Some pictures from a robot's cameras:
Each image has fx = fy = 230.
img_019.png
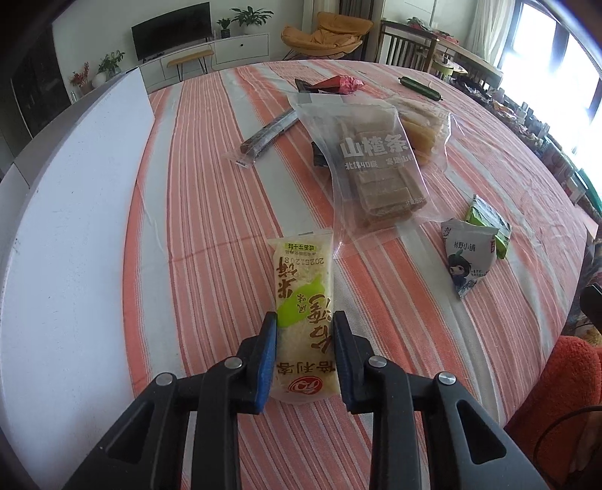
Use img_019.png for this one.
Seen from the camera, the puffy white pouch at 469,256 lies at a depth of 0.13 m.
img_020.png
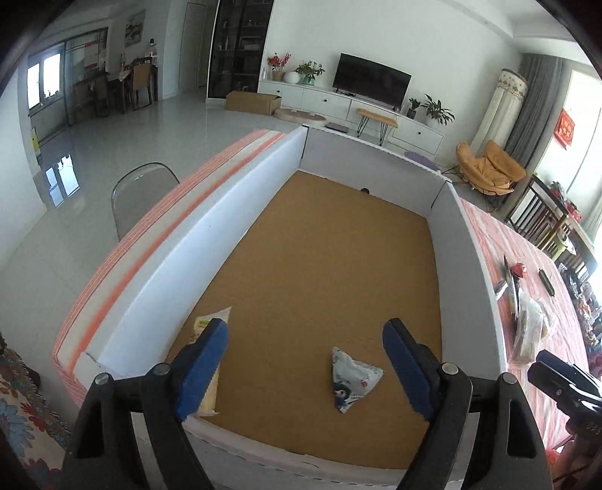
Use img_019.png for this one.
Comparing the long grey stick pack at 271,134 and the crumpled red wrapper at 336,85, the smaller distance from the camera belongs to the long grey stick pack.
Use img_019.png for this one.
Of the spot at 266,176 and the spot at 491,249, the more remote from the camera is the spot at 266,176.
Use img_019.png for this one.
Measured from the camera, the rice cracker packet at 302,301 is 0.11 m away.
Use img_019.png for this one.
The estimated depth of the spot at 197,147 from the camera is 0.21 m.
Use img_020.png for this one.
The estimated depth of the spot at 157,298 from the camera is 0.15 m.
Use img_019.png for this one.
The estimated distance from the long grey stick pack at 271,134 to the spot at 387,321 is 0.19 m.
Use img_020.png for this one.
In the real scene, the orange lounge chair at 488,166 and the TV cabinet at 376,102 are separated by 1.47 m, point to point.
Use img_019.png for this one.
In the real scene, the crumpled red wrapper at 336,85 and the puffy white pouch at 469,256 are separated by 0.27 m, point to point.
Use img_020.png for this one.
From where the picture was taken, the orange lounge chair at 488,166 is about 1.66 m away.
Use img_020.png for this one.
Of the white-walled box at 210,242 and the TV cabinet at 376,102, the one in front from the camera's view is the white-walled box.
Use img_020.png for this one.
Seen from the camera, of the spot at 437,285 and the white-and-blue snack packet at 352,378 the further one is the spot at 437,285.
